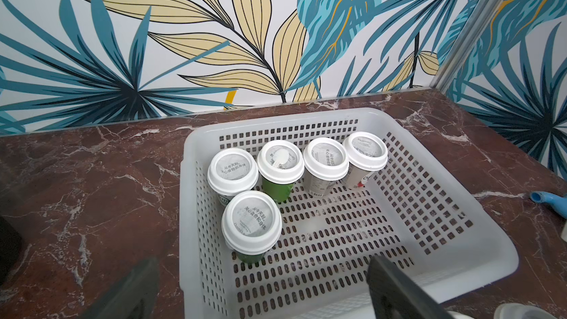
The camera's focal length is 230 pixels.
Query: Is the yogurt cup seen at (324,153) still farther away than 50 centimetres along the line the tool tip is pointing? Reply YES or NO.
Result: NO.
Query: How far are the tips of the gripper jaws from the pale grey-white perforated plastic basket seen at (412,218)? Tell me briefly.
Result: Around 34.7 centimetres, I'd say.
Query: The yogurt cup seen at (324,153) sits on which side of the fingers, left or right? Tell me briefly.
Result: My answer: right.
